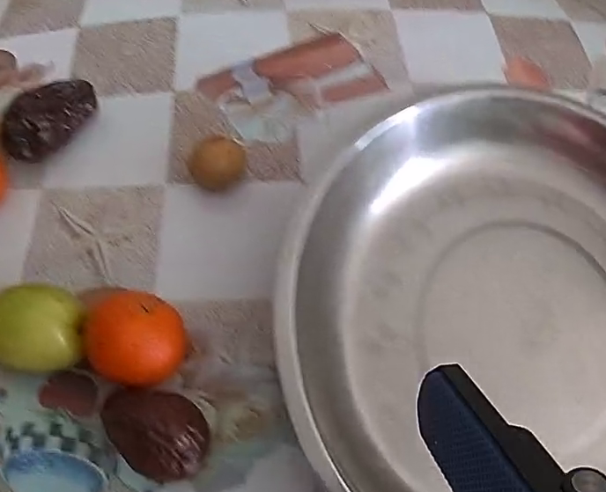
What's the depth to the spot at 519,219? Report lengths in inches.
Its depth is about 9.9 in.

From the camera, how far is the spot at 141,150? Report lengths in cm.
Around 26.0 cm.

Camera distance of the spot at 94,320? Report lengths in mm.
Its depth is about 185 mm.

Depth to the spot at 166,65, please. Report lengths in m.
Maybe 0.285 m.

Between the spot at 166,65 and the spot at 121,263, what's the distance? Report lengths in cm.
My estimate is 12.3 cm.

